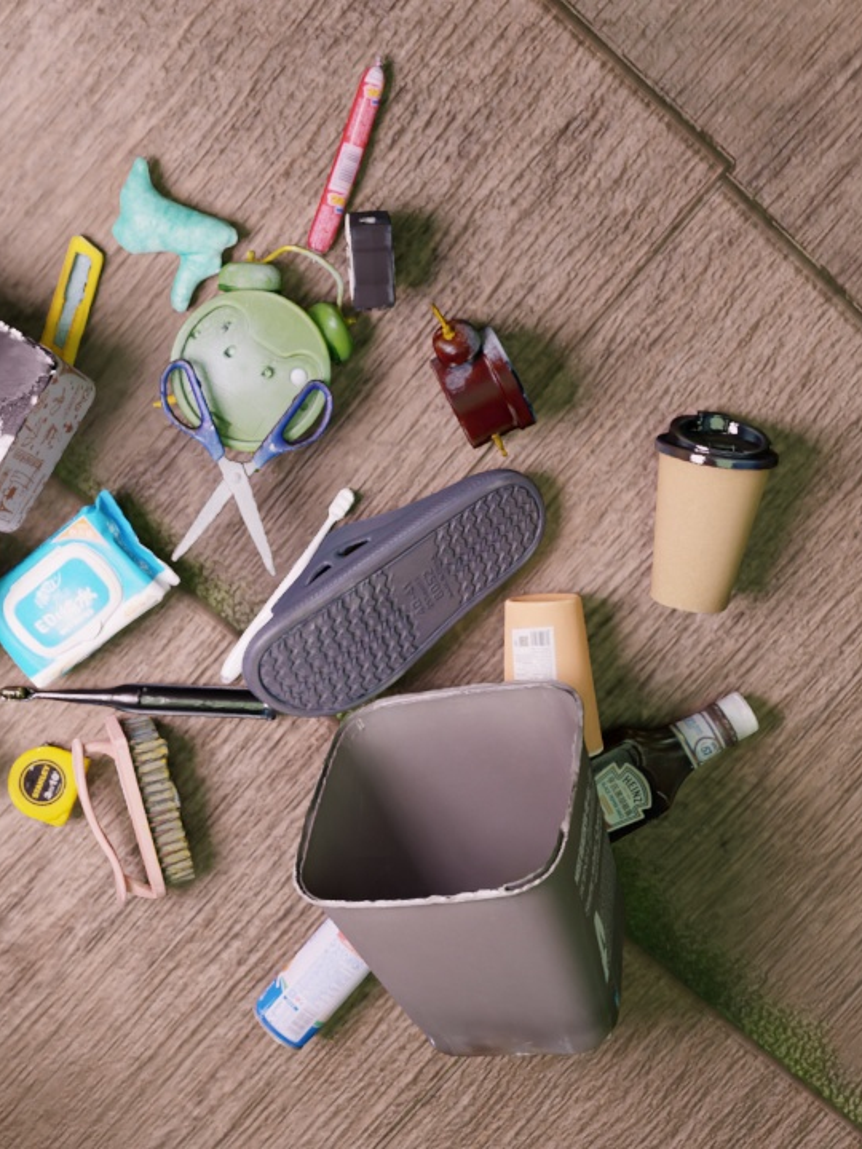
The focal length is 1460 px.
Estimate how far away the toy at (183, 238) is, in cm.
107.2
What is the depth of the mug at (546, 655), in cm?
113.7
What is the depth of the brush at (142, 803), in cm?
112.9
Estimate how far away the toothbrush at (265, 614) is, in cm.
113.2
